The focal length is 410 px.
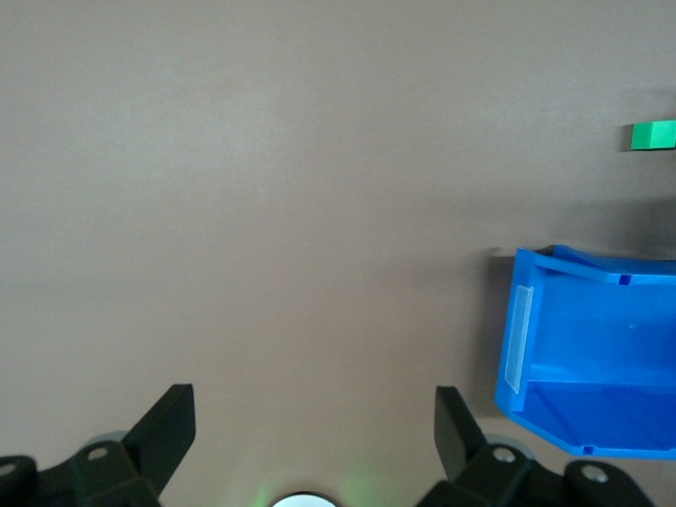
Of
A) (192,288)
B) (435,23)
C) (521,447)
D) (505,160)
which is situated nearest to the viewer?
(435,23)

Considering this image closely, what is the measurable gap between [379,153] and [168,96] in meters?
0.301

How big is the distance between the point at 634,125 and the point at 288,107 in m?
0.470

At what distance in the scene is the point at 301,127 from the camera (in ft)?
1.848

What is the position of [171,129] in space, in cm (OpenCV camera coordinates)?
(-23.7, -18.0, 56.9)

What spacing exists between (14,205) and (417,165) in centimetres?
59.2

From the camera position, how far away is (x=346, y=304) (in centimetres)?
61.8

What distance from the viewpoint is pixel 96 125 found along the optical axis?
1.869ft

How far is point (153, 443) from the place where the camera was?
119 mm

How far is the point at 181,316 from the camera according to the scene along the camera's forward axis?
2.064 feet

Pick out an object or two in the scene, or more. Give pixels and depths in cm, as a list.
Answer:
- bin [523, 338]: 55.0 cm
- green cube [652, 136]: 52.2 cm

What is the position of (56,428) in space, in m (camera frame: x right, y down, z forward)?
(-0.477, 0.285, 0.679)

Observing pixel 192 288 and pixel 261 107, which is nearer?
pixel 261 107

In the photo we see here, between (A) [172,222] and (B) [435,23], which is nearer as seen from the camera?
(B) [435,23]

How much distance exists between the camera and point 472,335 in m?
0.624

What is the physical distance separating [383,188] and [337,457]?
44.6cm

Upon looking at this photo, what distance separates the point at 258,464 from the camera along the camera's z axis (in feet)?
2.244

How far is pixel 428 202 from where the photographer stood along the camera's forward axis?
0.581 metres
